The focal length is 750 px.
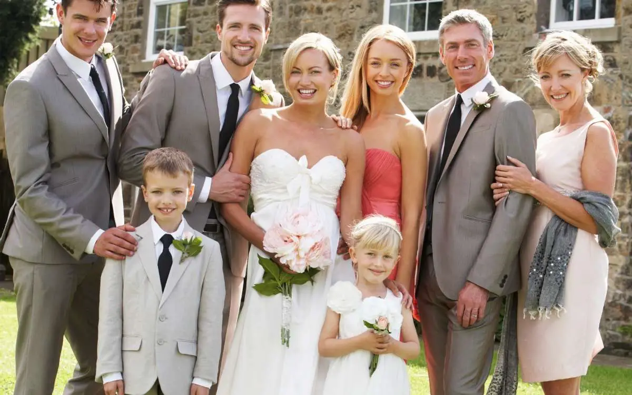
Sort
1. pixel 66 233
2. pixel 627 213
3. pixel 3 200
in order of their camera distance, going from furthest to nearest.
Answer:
pixel 3 200 > pixel 627 213 > pixel 66 233

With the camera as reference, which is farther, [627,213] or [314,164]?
[627,213]

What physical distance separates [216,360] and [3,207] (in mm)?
13394

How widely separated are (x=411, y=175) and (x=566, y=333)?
1.25m

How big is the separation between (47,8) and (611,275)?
42.5 ft

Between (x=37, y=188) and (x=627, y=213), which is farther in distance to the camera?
(x=627, y=213)

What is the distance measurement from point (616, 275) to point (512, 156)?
538 cm

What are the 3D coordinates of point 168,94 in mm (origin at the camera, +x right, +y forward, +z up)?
(-864, 4395, 602)

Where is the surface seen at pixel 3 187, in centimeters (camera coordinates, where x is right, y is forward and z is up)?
(-661, 1590, 21)

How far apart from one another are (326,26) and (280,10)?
0.87m

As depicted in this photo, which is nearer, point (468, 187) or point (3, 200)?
point (468, 187)

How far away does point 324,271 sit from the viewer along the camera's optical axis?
13.8 ft

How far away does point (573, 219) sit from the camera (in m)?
4.23

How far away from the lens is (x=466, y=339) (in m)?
4.24

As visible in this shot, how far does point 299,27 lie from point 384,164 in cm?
722

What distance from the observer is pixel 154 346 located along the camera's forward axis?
12.3ft

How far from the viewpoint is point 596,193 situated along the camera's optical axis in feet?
13.9

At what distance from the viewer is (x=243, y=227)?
13.9 ft

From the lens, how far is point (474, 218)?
426 centimetres

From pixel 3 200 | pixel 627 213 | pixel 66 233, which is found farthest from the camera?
pixel 3 200

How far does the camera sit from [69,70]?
4191 millimetres

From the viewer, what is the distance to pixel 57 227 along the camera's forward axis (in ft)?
13.0

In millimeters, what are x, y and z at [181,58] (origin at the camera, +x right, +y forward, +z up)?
(-820, 4602, 849)
